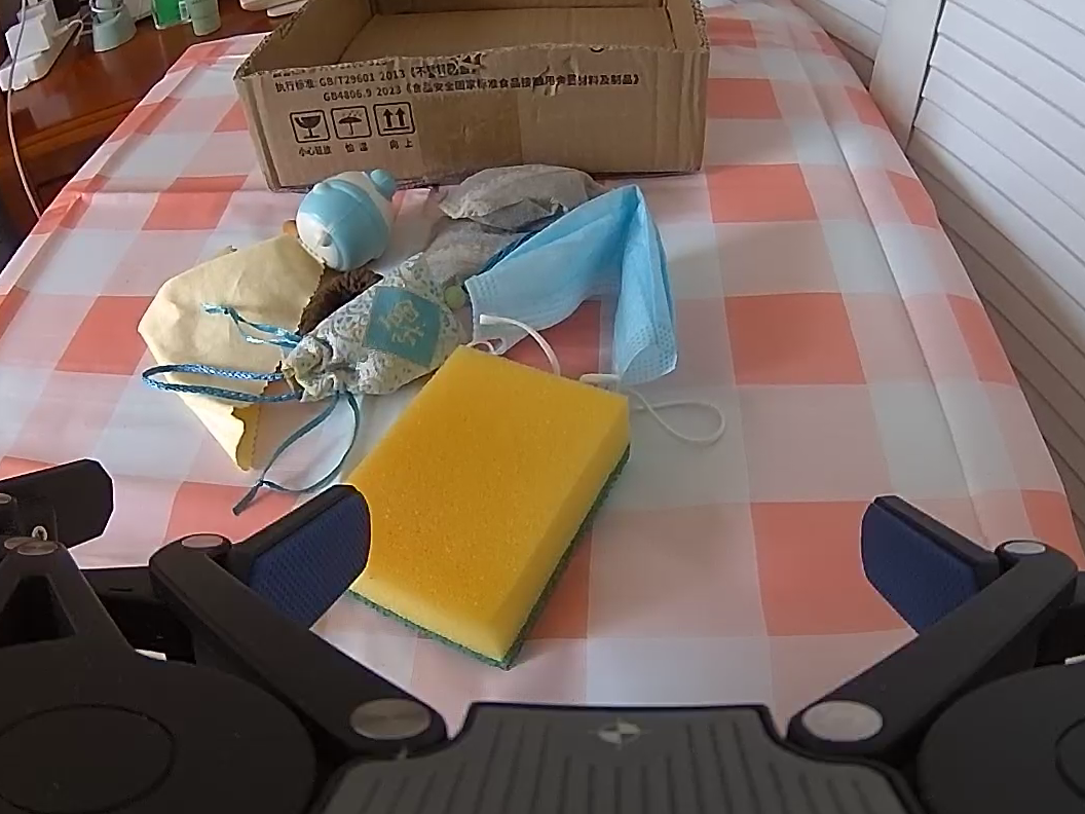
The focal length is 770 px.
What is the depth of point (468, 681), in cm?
20.9
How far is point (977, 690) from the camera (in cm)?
6.2
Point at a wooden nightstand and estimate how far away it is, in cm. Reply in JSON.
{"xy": [65, 114], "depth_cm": 61.5}
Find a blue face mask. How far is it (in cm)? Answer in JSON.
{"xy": [601, 249], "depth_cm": 30.1}
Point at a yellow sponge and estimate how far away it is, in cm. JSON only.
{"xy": [498, 461], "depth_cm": 23.8}
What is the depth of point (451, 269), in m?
0.330
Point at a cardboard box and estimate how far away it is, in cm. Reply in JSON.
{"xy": [436, 63], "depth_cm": 35.5}
